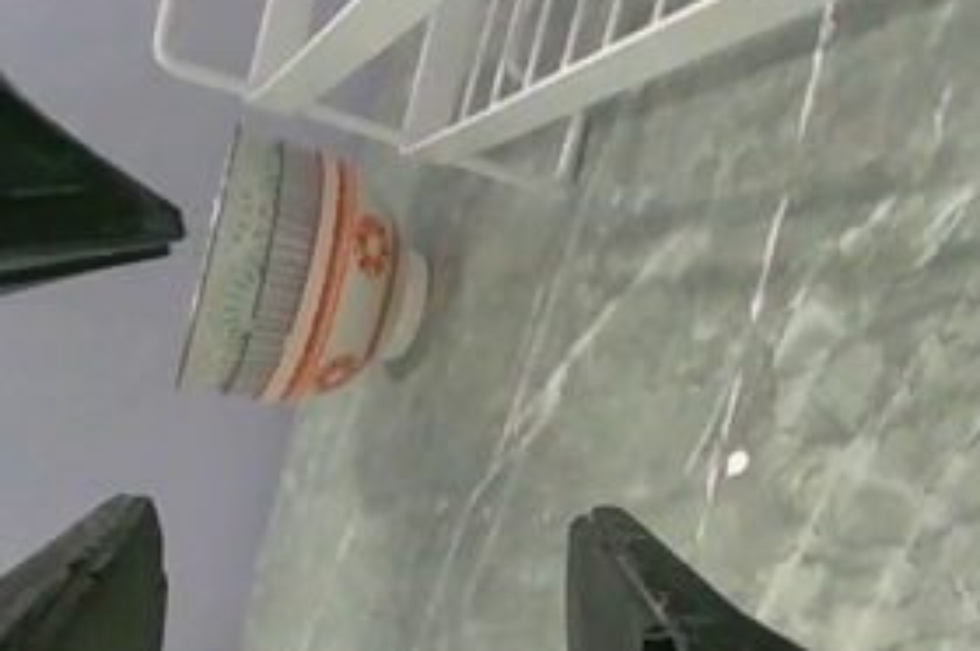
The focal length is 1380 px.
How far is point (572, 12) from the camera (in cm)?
49.5
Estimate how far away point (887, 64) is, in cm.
29.2
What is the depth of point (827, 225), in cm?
30.0
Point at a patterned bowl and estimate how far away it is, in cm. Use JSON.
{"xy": [309, 281], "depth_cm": 54.7}
